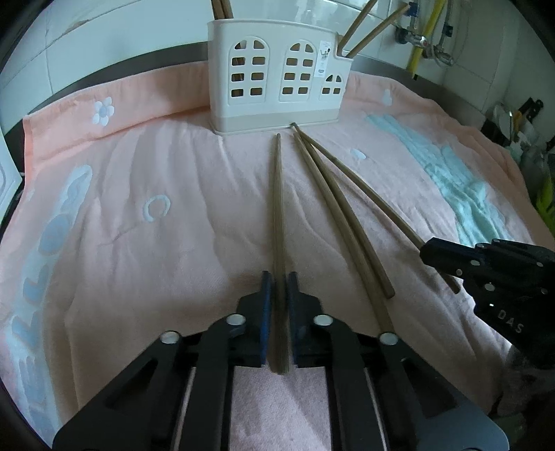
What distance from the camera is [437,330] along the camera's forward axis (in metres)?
0.109

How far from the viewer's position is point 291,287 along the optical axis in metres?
0.106

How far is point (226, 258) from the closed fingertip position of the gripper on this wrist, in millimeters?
37

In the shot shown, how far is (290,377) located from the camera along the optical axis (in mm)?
92

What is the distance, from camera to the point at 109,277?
11.1 cm

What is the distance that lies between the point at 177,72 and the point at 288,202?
26.1 cm

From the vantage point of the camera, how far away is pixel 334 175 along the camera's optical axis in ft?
0.667

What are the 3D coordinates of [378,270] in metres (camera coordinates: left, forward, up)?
(-0.069, 0.136, -0.031)

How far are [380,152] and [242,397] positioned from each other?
0.967 feet

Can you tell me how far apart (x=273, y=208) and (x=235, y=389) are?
12.8cm

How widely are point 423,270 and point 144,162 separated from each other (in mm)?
286

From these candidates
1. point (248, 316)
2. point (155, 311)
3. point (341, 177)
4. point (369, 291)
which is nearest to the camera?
point (248, 316)

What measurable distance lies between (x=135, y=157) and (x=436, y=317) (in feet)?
1.079

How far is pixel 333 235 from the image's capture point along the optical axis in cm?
15.5

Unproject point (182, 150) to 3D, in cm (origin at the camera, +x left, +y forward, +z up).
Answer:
(10.7, 20.9, 8.3)

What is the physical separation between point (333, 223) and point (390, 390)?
0.424 ft

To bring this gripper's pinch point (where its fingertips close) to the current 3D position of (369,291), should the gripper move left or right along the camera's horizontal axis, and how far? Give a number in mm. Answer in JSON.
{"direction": "right", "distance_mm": 59}

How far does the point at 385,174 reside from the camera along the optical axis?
0.218 metres

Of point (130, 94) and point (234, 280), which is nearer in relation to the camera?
point (234, 280)

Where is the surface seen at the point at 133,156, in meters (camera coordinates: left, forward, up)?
(0.173, 0.199, 0.080)

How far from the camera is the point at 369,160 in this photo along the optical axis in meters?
0.234

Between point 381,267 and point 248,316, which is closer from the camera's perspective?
point 248,316

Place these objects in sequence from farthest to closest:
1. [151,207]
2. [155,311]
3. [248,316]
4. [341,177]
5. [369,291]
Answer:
[341,177] → [151,207] → [369,291] → [155,311] → [248,316]

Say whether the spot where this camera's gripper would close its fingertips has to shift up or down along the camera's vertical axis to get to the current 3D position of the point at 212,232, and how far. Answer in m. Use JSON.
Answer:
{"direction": "up", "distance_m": 0.029}

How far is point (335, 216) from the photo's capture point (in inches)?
6.52

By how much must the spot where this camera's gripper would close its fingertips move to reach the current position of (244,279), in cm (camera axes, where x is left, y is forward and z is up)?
(2.1, -0.4, 0.1)

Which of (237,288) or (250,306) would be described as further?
(237,288)
